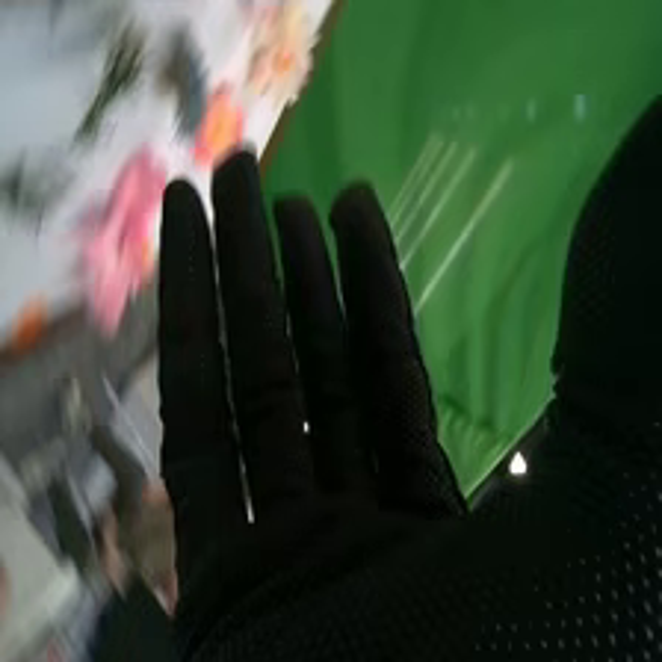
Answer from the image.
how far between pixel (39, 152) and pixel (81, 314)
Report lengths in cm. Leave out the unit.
11.2

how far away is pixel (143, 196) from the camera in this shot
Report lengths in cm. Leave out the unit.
24.3

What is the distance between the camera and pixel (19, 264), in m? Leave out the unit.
0.184

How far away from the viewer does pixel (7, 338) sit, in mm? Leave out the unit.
202

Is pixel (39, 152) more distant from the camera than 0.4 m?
Nope.

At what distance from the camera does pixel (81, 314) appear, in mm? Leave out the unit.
254

